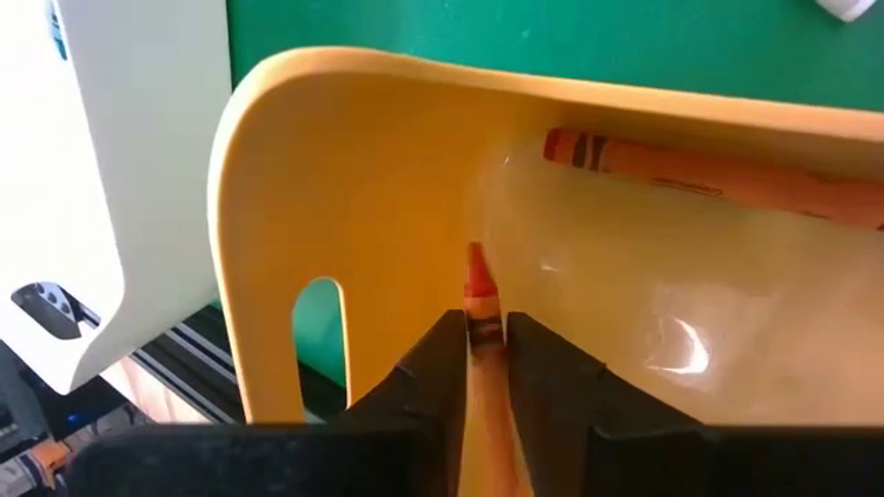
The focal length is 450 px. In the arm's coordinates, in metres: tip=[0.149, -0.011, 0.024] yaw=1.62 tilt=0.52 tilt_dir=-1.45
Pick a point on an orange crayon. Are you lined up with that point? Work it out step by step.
Orange crayon: at (481, 298)
Going straight down, the gripper lands at: (537, 276)
Error right in the picture: about 0.002 m
Error up in the picture: about 0.013 m (measured parallel to the ground, though from here the point appears below the landing spot)
Picture right, in the arm's axes = (cos(yaw), sin(yaw)) = (cos(1.62), sin(1.62)) = (-0.049, 0.999)
Picture up, in the arm's axes = (-sin(yaw), cos(yaw)) = (-0.999, -0.049)
Move = error right * picture right + error up * picture up = 0.002 * (-0.049, 0.999) + 0.013 * (-0.999, -0.049) = (-0.013, 0.001) m
Goal = tip + move = (0.149, -0.011) + (-0.013, 0.001) = (0.136, -0.010) m
Distance to move = sqrt((-0.013)^2 + 0.001^2) = 0.013 m
Lined up (within 0.02 m)? 0.013 < 0.02, so yes
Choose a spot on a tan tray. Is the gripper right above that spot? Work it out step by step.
Tan tray: at (346, 180)
Going straight down, the gripper lands at: (537, 276)
Error right in the picture: about -0.024 m
Error up in the picture: about 0.038 m
Picture right, in the arm's axes = (cos(yaw), sin(yaw)) = (cos(1.62), sin(1.62)) = (-0.049, 0.999)
Picture up, in the arm's axes = (-sin(yaw), cos(yaw)) = (-0.999, -0.049)
Move = error right * picture right + error up * picture up = -0.024 * (-0.049, 0.999) + 0.038 * (-0.999, -0.049) = (-0.037, -0.026) m
Goal = tip + move = (0.149, -0.011) + (-0.037, -0.026) = (0.112, -0.037) m
Distance to move = sqrt((-0.037)^2 + (-0.026)^2) = 0.045 m
Lined up (within 0.02 m)? 0.045 >= 0.02, so no
